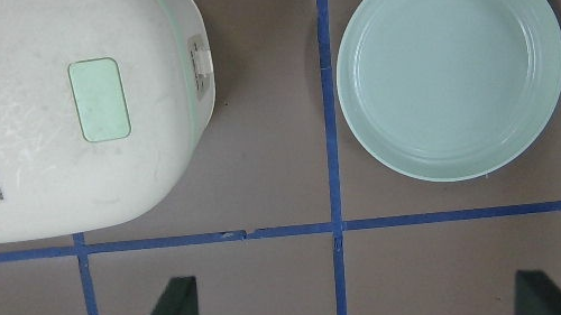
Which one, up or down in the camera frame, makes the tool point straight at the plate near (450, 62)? Up
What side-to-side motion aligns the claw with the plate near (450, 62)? Right by 109 mm
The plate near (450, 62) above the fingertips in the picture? Yes
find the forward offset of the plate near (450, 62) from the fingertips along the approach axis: About 311 mm
